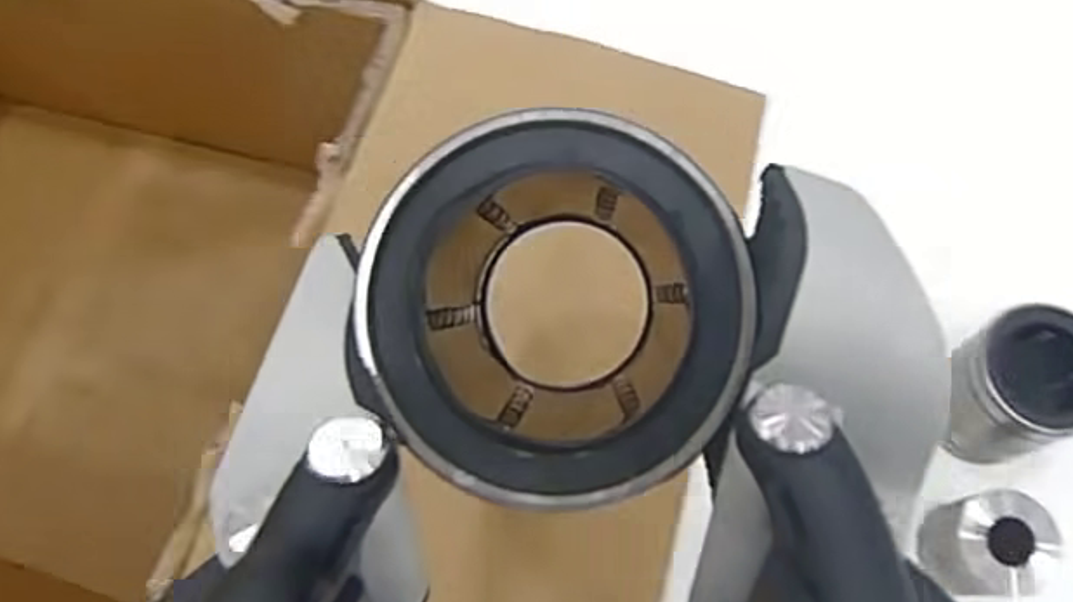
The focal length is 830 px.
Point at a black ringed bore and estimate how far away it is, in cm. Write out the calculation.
Position in the image: (559, 431)
Endpoints: (351, 309), (756, 309)
Apparent size = 756 - 351 = 405 px
Actual size ~ 4.7 cm
Depth = focal length * actual size / apparent size = 830 * 4.7 / 405 = 9.6 cm
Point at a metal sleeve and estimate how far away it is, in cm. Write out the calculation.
Position in the image: (421, 301)
Endpoints: (354, 289), (756, 329)
Apparent size = sqrt((756 - 354)**2 + (329 - 289)**2) = 404 px
Actual size ~ 4.7 cm
Depth = focal length * actual size / apparent size = 830 * 4.7 / 404 = 9.7 cm
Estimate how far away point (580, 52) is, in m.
0.269
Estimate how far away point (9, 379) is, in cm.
39.5
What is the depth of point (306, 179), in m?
0.426
